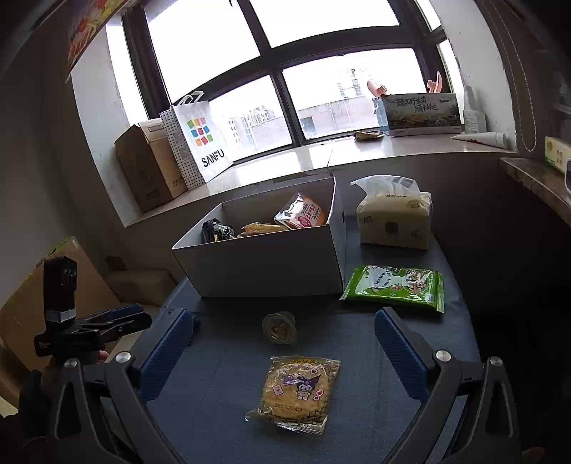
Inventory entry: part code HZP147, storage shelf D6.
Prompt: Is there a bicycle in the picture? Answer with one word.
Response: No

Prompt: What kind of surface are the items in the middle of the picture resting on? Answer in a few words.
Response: A dark, flat tabletop.

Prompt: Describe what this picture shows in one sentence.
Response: Packaged items and an open bin sit on a dark surface beneath large windows, with dark gripper fingers reaching in from the bottom edge.

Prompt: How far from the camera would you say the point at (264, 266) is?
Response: The z-distance from the camera to the point at (264, 266) is 328mm.

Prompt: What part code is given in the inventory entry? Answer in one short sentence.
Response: The part code is HZP147.

